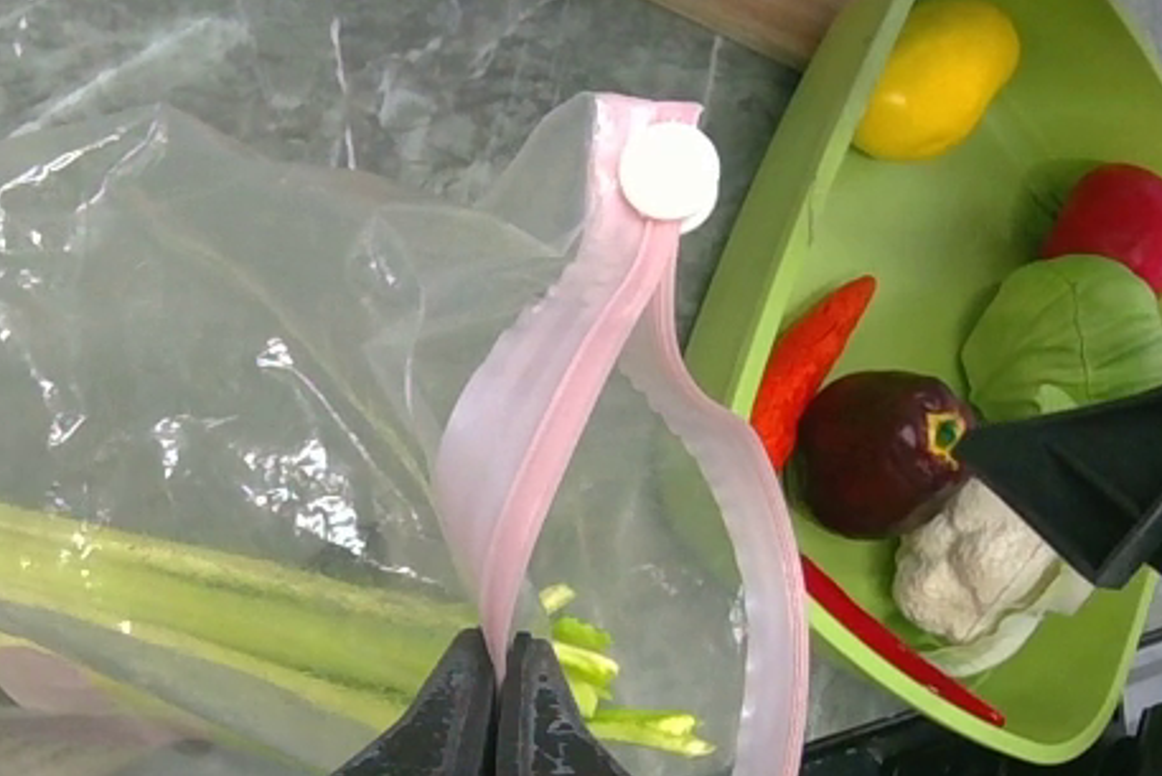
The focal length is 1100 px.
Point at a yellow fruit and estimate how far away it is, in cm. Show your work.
Location: (952, 57)
Edges: (903, 160), (982, 0)
Apparent size = √((982 - 903)² + (160 - 0)²) = 178 px
Actual size ≈ 8.2 cm
Distance from the camera = focal length × actual size / apparent size = 1100 × 8.2 / 178 = 50.7 cm
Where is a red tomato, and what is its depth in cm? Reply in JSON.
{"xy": [1125, 222], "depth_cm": 55.2}
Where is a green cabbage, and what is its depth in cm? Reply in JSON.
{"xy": [1071, 329], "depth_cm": 50.8}
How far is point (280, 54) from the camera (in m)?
0.40
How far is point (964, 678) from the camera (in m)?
0.52
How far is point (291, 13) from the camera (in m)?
0.40
